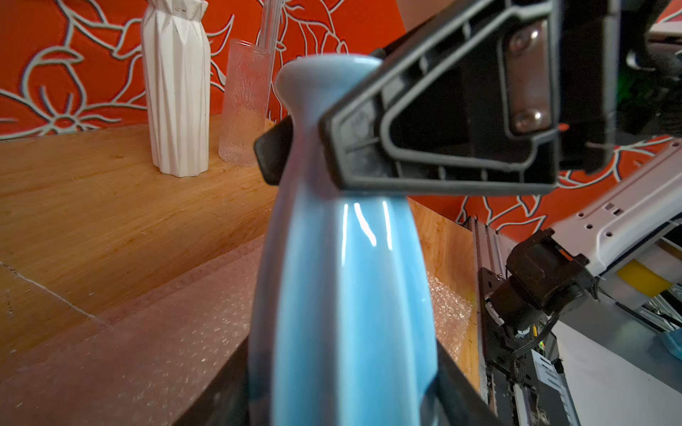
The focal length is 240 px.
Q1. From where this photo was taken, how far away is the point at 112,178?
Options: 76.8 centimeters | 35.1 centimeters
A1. 35.1 centimeters

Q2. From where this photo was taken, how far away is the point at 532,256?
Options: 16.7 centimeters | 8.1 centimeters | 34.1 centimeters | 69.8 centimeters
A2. 34.1 centimeters

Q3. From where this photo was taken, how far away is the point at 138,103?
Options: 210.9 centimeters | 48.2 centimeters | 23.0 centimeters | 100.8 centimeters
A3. 48.2 centimeters

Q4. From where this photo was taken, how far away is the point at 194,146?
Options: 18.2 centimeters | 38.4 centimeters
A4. 38.4 centimeters

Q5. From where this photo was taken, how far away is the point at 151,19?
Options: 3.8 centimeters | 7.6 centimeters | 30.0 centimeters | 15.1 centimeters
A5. 30.0 centimeters

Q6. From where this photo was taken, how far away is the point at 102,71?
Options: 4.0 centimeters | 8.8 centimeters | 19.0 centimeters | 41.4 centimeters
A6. 41.4 centimeters

